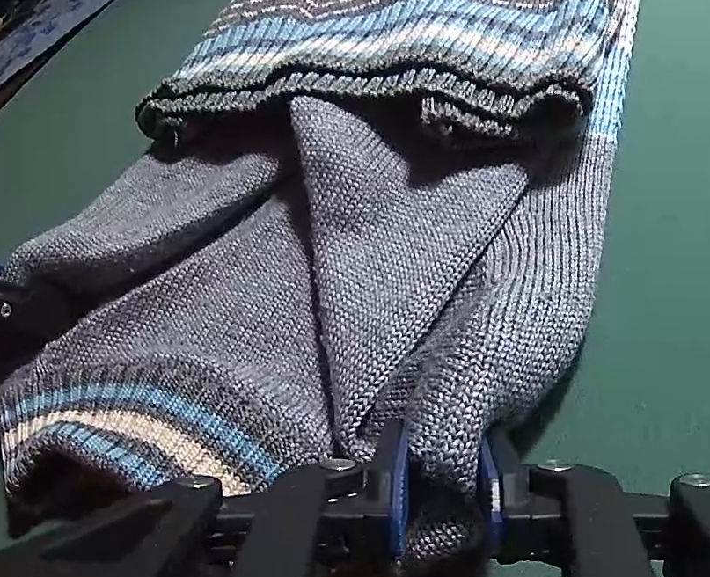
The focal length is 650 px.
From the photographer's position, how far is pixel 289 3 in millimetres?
310

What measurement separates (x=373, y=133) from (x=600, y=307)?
0.10 metres

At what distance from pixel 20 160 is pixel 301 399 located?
13.61 inches

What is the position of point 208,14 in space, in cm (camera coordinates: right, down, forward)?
(-11.8, -20.8, 46.5)

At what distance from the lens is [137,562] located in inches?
2.67

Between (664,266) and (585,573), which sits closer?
(585,573)

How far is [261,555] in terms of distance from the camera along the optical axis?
7.2 cm

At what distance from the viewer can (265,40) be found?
0.30m

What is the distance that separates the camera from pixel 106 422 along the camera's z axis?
213 millimetres

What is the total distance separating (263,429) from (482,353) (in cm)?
7.7

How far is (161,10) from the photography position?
517 mm

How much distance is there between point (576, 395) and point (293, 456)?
0.08m

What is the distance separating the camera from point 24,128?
0.47 m

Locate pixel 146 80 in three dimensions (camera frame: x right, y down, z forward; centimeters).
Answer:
(-14.8, -14.2, 42.5)

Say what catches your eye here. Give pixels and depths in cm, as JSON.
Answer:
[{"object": "sweater", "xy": [378, 250], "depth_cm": 21.9}]

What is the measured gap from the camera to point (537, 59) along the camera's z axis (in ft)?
0.74

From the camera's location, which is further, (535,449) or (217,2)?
(217,2)

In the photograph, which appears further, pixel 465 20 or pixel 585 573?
pixel 465 20
